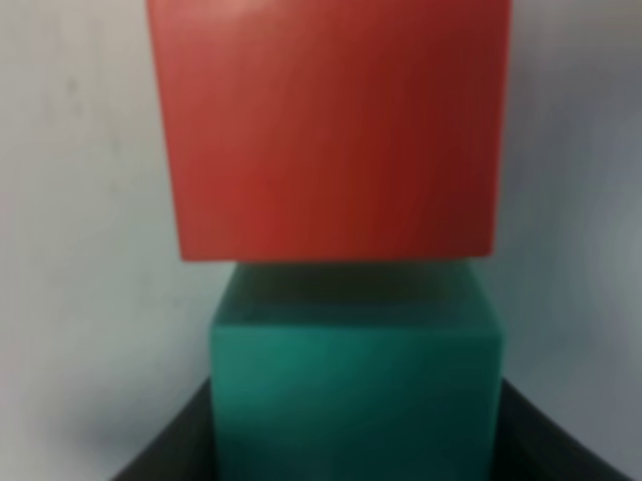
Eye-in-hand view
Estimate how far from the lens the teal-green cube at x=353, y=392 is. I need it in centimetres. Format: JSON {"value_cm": 9.9}
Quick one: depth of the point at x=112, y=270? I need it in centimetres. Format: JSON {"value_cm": 13.4}
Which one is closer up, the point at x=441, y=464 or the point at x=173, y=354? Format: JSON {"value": "point at x=441, y=464"}
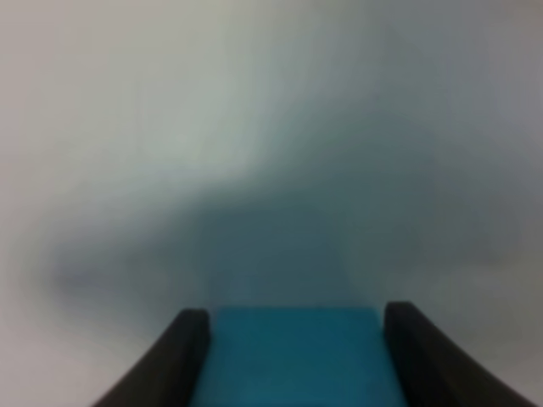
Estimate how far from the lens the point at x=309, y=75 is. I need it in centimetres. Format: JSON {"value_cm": 12.6}
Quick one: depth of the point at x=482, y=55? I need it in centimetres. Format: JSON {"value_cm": 12.4}
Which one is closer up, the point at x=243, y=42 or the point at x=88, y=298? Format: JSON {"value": "point at x=243, y=42"}
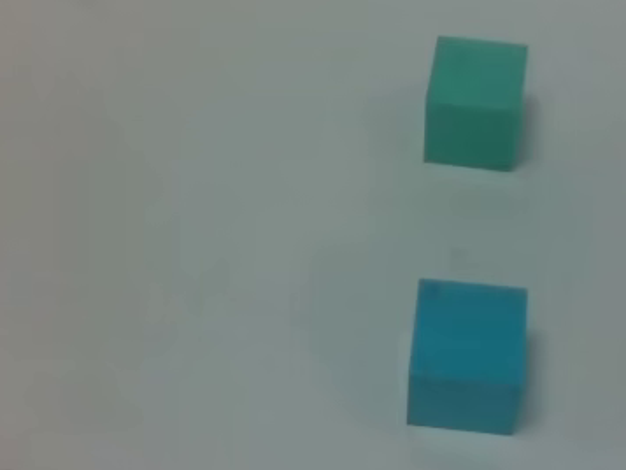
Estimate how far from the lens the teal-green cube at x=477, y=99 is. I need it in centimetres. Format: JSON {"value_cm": 46.2}
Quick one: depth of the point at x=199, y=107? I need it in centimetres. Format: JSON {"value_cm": 51.8}
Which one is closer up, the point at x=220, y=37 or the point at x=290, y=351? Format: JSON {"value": "point at x=290, y=351"}
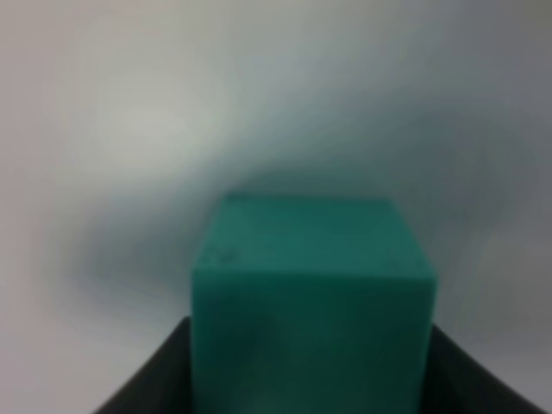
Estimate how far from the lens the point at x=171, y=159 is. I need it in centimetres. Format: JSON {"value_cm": 13.3}
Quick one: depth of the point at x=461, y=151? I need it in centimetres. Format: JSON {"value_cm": 13.3}
